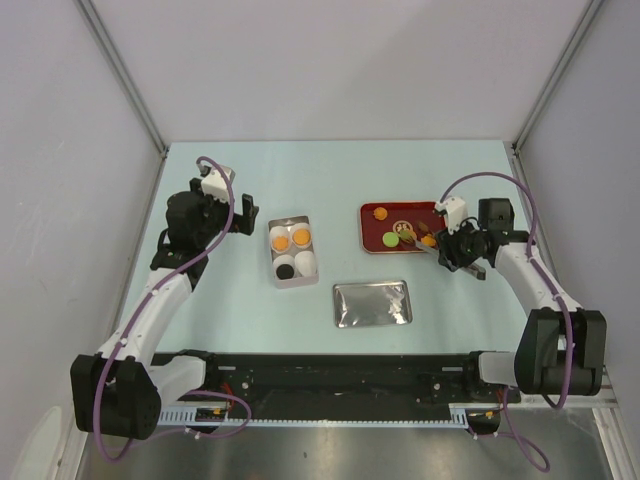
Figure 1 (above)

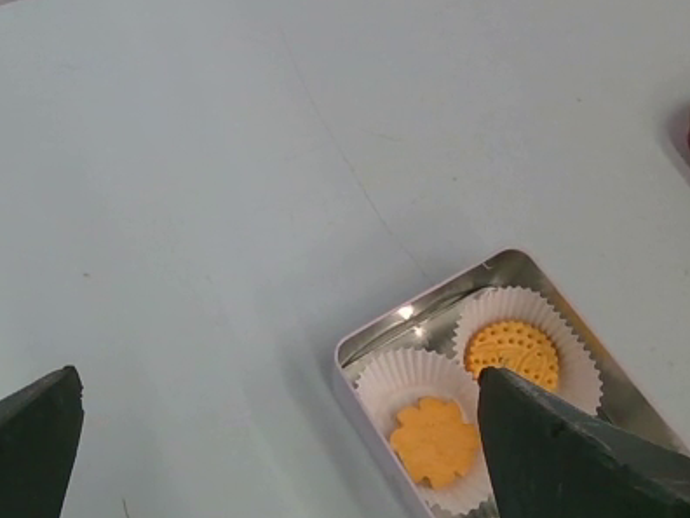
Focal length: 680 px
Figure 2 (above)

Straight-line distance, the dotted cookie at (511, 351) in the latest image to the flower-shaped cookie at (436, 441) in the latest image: 6.3 centimetres.
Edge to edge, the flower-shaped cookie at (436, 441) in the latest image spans 3.8 centimetres.
